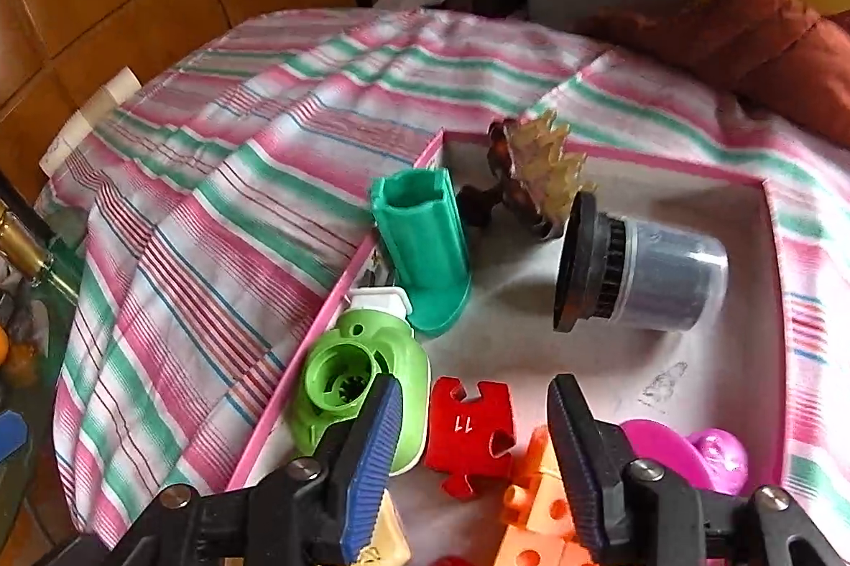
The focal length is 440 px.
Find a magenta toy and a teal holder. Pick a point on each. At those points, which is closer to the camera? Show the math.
Magenta toy: pixel (692, 454), depth ≈ 10.6 cm
Teal holder: pixel (422, 251), depth ≈ 19.0 cm
Compare the depths: 10.6 < 19.0
Closer: magenta toy
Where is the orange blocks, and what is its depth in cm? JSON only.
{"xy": [549, 527], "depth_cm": 12.3}
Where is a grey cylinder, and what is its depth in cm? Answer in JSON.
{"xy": [641, 279], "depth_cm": 15.4}
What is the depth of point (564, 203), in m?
0.195
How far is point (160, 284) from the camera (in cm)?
25.6
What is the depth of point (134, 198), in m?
0.337
